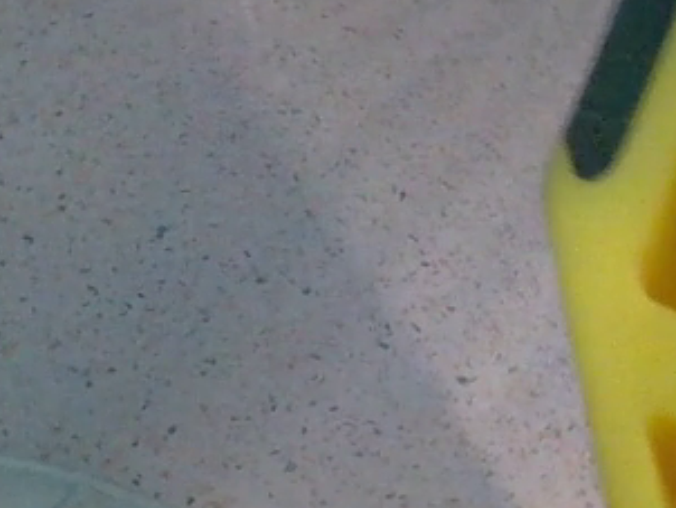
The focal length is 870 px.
[request] depth of the surface at <500, 63>
Answer in cm.
[reply] 47.2 centimeters
[request] Distance, the surface at <489, 345> to the surface at <32, 365>? Answer in cm.
[reply] 15.8 centimeters
[request] In this picture, how far from the camera is the surface at <54, 52>? Answer in cm.
[reply] 42.3 centimeters
[request] Can you tell how far the surface at <336, 408> is from the camera? Answer in cm.
[reply] 29.3 centimeters
